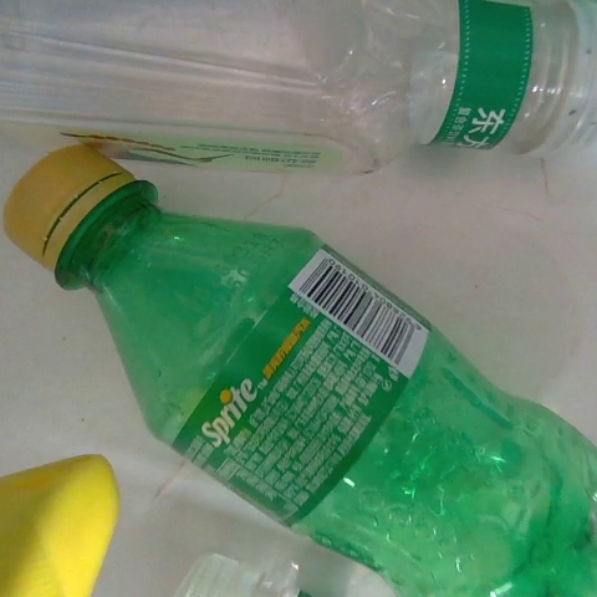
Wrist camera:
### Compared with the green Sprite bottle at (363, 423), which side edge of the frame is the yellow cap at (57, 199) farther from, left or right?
Right

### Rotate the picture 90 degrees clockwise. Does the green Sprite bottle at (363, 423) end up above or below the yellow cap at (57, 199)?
Below

